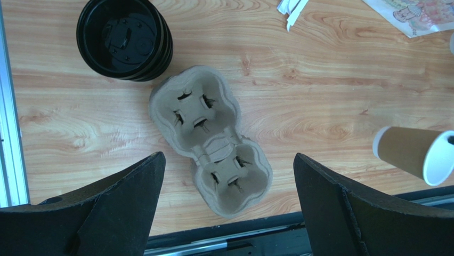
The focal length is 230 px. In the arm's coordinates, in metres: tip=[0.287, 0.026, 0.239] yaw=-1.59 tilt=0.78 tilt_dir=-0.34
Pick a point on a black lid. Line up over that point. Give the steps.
Black lid: pixel (125, 45)
Going straight down, the gripper lands at: (190, 123)
Error right in the image ≈ -0.076 m
Error up in the image ≈ 0.093 m
Image right, in the arm's axes = (cos(yaw), sin(yaw)) = (cos(-1.59), sin(-1.59)) = (-0.019, -1.000)
Image up, in the arm's axes = (-sin(yaw), cos(yaw)) = (1.000, -0.019)
Move = error right × image right + error up × image up = -0.076 × (-0.019, -1.000) + 0.093 × (1.000, -0.019) = (0.094, 0.074) m
Goal = tip + move = (0.287, 0.026) + (0.094, 0.074) = (0.381, 0.100) m
Length of the move = √(0.094² + 0.074²) = 0.120 m
Lined up before moving (within 0.02 m)? 0.120 ≥ 0.02, so no
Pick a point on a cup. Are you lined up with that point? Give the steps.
Cup: pixel (416, 149)
Going straight down, the gripper lands at: (190, 123)
Error right in the image ≈ 0.333 m
Error up in the image ≈ -0.038 m
Image right, in the arm's axes = (cos(yaw), sin(yaw)) = (cos(-1.59), sin(-1.59)) = (-0.019, -1.000)
Image up, in the arm's axes = (-sin(yaw), cos(yaw)) = (1.000, -0.019)
Move = error right × image right + error up × image up = 0.333 × (-0.019, -1.000) + (-0.038) × (1.000, -0.019) = (-0.044, -0.332) m
Goal = tip + move = (0.287, 0.026) + (-0.044, -0.332) = (0.243, -0.306) m
Length of the move = √((-0.044)² + (-0.332)²) = 0.335 m
Lined up (within 0.02 m)? 0.335 ≥ 0.02, so no
